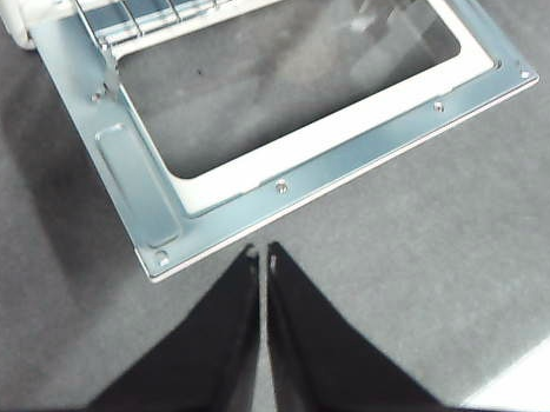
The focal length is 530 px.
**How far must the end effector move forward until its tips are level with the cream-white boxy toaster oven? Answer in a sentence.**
Looking down the gripper's axis, the fingertips are behind the cream-white boxy toaster oven by 25.1 centimetres.

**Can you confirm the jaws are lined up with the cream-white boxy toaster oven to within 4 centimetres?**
Yes.

